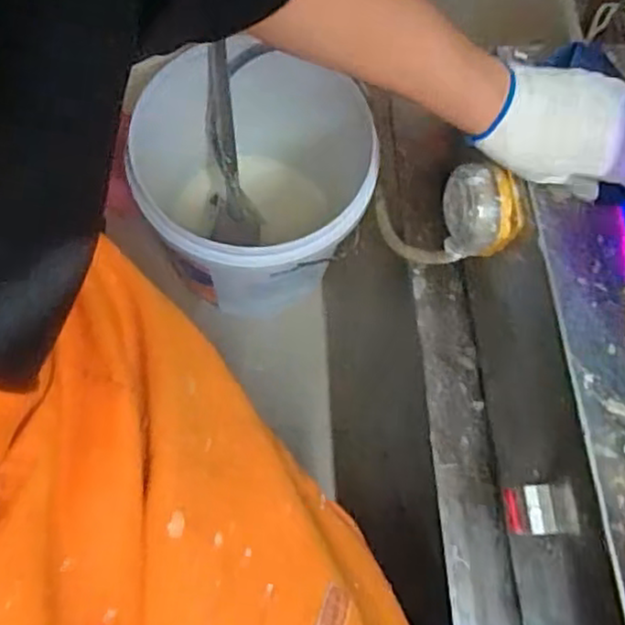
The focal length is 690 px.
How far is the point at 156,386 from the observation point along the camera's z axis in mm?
470

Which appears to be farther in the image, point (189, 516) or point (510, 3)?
point (510, 3)

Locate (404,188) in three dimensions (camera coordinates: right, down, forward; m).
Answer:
(0.108, -0.156, 0.839)

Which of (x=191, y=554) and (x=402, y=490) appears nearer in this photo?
(x=191, y=554)

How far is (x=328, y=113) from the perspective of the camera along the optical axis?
37.10 inches

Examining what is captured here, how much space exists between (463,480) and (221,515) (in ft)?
1.214

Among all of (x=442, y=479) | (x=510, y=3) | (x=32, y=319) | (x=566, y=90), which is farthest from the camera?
(x=510, y=3)

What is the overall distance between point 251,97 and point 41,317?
71.3cm

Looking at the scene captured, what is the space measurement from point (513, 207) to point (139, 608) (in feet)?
1.448

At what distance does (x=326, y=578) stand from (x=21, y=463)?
218 millimetres

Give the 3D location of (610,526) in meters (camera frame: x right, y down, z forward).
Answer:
(0.209, 0.143, 0.559)

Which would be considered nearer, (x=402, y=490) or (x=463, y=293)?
(x=463, y=293)

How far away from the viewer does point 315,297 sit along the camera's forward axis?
44.11 inches

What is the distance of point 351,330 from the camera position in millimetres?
1112

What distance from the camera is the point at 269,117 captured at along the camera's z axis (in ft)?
3.158

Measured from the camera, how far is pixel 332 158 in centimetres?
111.1

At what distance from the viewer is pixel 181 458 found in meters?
0.469

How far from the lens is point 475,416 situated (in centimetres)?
79.4

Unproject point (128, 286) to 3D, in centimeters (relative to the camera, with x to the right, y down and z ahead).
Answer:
(-12.6, -2.0, 46.6)

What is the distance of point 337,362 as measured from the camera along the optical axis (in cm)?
111.7

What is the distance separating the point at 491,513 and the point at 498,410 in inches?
3.95

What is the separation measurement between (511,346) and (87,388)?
1.629 feet

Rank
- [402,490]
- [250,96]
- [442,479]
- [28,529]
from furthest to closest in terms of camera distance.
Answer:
[402,490]
[250,96]
[442,479]
[28,529]
